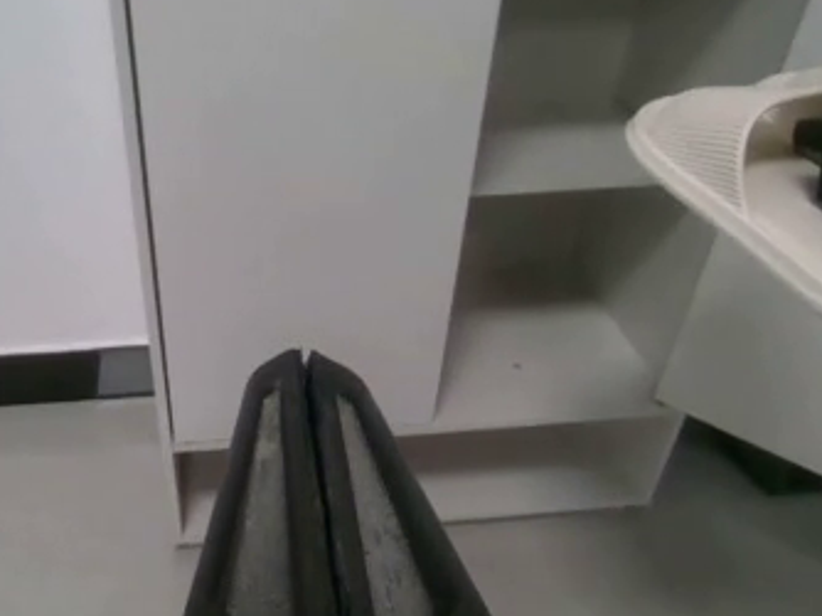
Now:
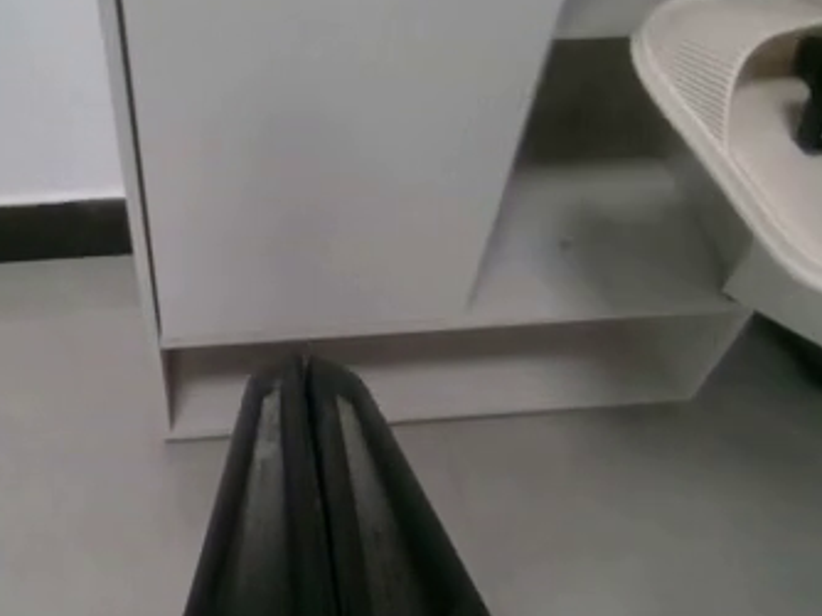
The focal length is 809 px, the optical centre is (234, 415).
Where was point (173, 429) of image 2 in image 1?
[184, 534]
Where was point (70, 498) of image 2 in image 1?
[90, 597]
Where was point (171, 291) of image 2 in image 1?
[181, 399]
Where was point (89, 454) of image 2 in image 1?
[108, 559]
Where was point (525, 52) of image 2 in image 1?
[449, 199]
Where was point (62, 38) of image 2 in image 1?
[95, 215]
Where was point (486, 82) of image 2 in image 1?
[422, 222]
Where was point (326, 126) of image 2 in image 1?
[301, 258]
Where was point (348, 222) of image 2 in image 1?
[324, 337]
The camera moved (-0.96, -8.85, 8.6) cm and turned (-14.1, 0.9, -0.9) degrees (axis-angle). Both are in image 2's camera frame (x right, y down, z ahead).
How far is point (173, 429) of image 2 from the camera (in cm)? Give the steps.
Match in image 1: (184, 534)
Lens distortion: small
With the camera's turn undone = (184, 534) rotated by (14.1, -0.9, 0.9) degrees = (171, 333)
Shift in y = 333 − 429 = -96 px
Pixels from centre = 333 − 415 = -82 px
Depth = (focal length × move down − pixels from centre × move ahead) / shift = (809 × (-8.85) − (-82) × 8.6) / (-96) = (-7159.65 − (-705.2)) / (-96) = -6454.45 / (-96) = 67.2 cm
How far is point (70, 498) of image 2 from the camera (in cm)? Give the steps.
Match in image 1: (90, 597)
Lens distortion: small
With the camera's turn undone = (90, 597) rotated by (14.1, -0.9, 0.9) degrees = (79, 393)
Shift in y = 393 − 498 = -105 px
Pixels from centre = 393 − 415 = -22 px
Depth = (focal length × move down − pixels from centre × move ahead) / shift = (809 × (-8.85) − (-22) × 8.6) / (-105) = (-7159.65 − (-189.2)) / (-105) = -6970.45 / (-105) = 66.4 cm
